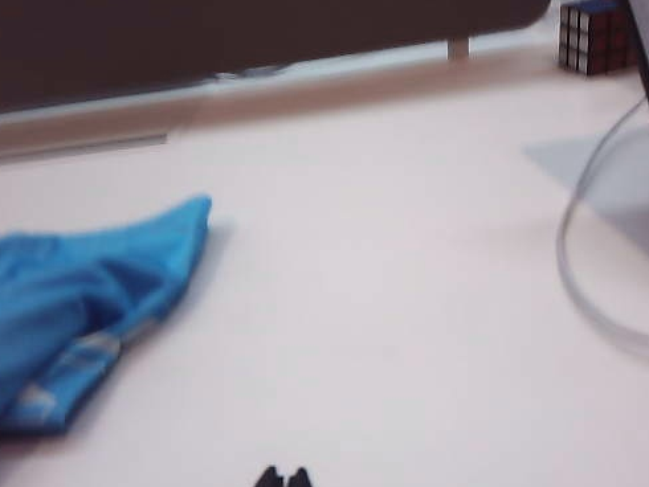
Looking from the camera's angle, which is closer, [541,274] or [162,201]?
[541,274]

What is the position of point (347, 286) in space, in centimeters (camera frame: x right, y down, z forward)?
(1.4, 2.6, 36.8)

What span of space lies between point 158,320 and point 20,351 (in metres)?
0.077

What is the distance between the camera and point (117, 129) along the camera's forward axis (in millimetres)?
685

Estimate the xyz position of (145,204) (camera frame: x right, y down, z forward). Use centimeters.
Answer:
(-15.0, -3.2, 51.2)

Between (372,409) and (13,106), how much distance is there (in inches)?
25.86

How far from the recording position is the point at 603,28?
575 millimetres

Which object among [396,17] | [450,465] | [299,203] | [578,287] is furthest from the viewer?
[396,17]

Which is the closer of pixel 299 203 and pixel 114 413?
pixel 114 413

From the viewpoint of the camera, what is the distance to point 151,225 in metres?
0.447

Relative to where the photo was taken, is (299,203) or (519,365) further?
(299,203)

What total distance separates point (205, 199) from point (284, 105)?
0.259 m

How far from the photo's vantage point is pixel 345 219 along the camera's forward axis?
44.0cm

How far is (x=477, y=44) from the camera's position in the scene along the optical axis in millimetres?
751

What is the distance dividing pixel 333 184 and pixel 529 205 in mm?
156

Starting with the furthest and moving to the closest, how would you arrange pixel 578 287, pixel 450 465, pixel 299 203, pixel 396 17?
pixel 396 17, pixel 299 203, pixel 578 287, pixel 450 465

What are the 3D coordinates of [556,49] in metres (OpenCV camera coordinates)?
(0.267, -0.222, 0.690)

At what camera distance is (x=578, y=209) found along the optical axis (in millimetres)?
399

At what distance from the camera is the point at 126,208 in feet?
1.671

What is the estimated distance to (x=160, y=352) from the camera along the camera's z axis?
13.54 inches

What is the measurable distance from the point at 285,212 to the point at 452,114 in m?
0.216

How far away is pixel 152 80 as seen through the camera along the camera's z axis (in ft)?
2.363

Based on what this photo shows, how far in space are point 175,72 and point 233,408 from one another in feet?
1.695
